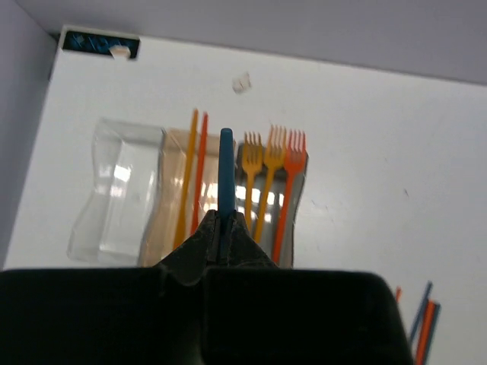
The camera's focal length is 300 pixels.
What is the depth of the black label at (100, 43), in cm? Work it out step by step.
Actual size ≈ 2.9 cm
Edges: (99, 54), (102, 35)
Size in pixels = √((102 - 99)² + (54 - 35)²) = 19 px
Depth = focal length × actual size / size in pixels = 300 × 2.9 / 19 = 45.8 cm
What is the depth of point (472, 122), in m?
0.410
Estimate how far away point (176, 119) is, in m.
0.409
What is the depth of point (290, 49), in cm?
40.9
